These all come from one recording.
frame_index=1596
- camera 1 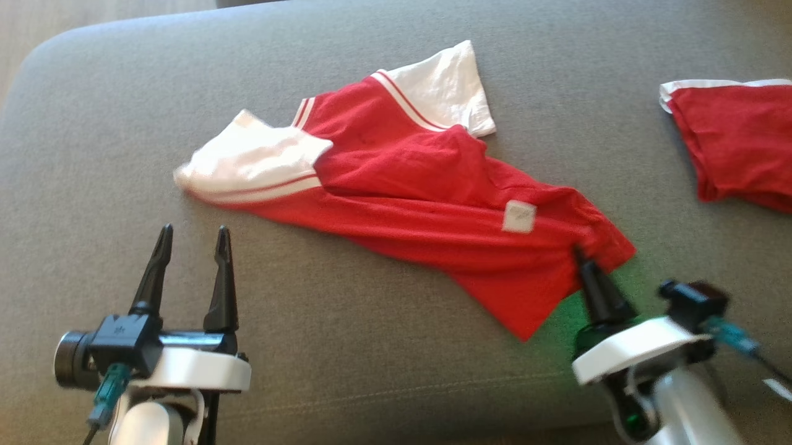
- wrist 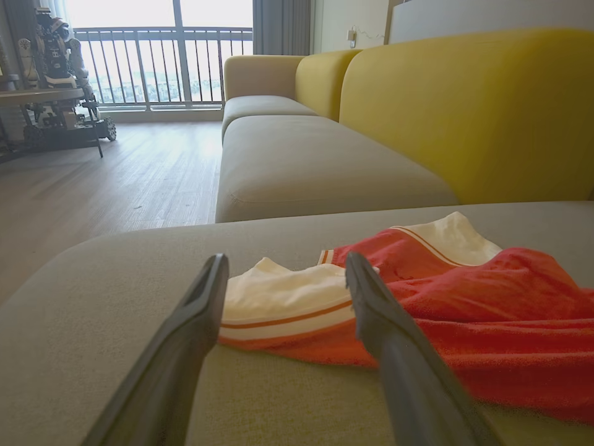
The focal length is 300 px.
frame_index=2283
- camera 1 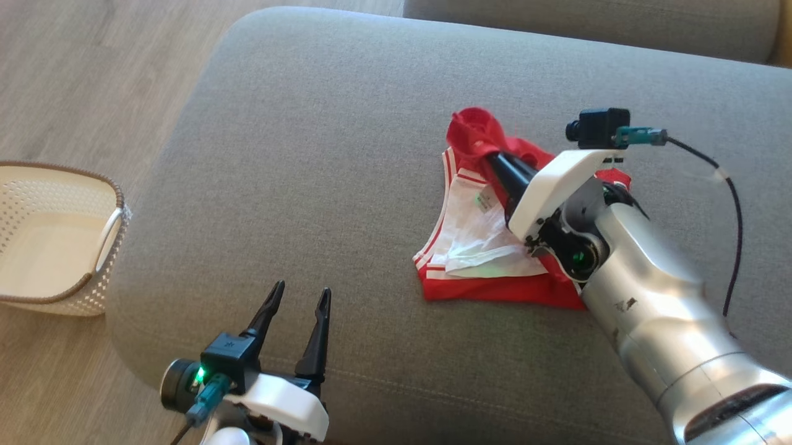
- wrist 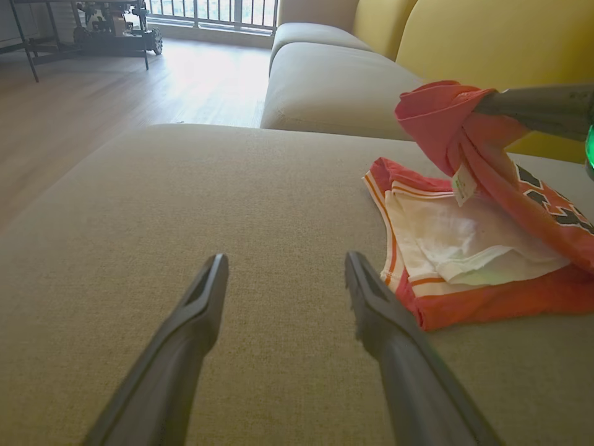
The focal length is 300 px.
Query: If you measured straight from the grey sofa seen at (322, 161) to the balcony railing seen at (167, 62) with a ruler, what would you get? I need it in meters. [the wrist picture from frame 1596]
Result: Around 3.606 m.
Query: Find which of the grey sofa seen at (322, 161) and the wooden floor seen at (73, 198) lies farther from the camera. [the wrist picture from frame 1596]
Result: The wooden floor.
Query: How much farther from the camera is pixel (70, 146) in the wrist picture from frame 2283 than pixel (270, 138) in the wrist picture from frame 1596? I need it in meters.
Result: 0.158 m.
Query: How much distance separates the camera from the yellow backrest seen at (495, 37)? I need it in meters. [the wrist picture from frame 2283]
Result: Around 0.823 m.
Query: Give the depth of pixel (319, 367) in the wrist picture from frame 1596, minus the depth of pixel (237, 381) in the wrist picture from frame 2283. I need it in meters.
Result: 0.051 m.
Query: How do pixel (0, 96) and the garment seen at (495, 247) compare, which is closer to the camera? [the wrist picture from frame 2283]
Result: The garment seen at (495, 247).
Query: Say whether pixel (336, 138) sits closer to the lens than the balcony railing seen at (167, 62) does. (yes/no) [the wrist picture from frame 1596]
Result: Yes.
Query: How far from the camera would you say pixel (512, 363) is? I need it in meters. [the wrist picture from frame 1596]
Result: Around 0.203 m.
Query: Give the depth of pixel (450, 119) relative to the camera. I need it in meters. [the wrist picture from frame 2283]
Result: Around 0.233 m.
